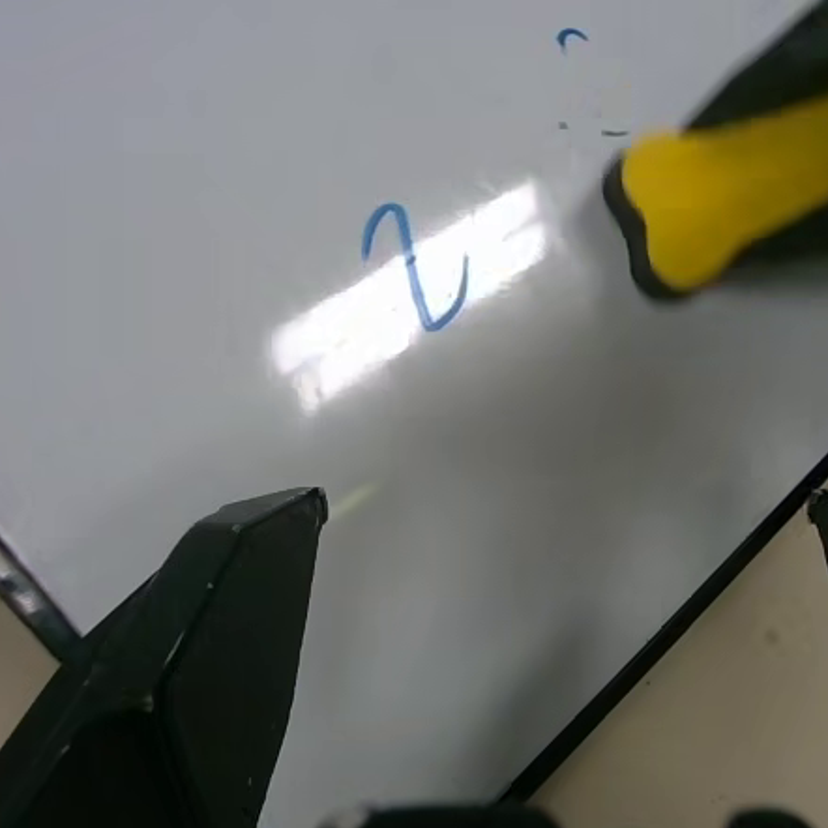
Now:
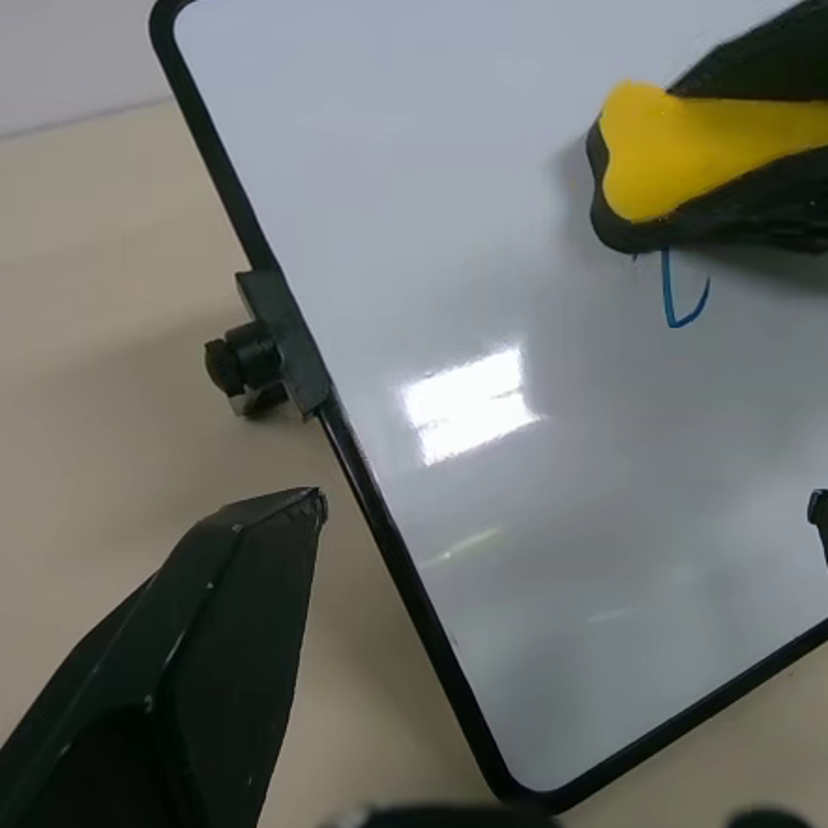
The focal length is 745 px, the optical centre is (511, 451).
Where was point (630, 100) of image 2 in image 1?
moved
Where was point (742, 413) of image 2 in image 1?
[539, 407]
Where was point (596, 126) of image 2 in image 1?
moved
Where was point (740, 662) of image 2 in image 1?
[582, 693]
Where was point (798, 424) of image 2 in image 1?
[608, 404]
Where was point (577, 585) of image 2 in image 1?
[373, 662]
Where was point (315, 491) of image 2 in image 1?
on the gripper
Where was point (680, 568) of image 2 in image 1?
[495, 608]
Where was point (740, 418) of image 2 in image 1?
[538, 414]
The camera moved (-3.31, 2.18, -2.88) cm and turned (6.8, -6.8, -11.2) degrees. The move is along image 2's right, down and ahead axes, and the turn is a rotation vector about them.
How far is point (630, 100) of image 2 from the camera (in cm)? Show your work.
Match in image 1: it moved, so can't triangulate
Depth by eye ~ 16.9 cm
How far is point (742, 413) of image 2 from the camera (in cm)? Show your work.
Match in image 1: (539, 407)
Lens distortion: small
Corrected for the turn = (539, 407) rotated by (-6.8, 6.8, 11.2) degrees = (627, 510)
Parallax in x = 627 - 742 = -115 px
Pixels from centre = 627 - 511 = 116 px
Depth = (focal length * move right - pixels from centre * move ahead) / parallax = (745 * (-3.31) - 116 * (-2.88)) / (-115) = (-2465.95 - (-334.08)) / (-115) = -2131.87 / (-115) = 18.5 cm
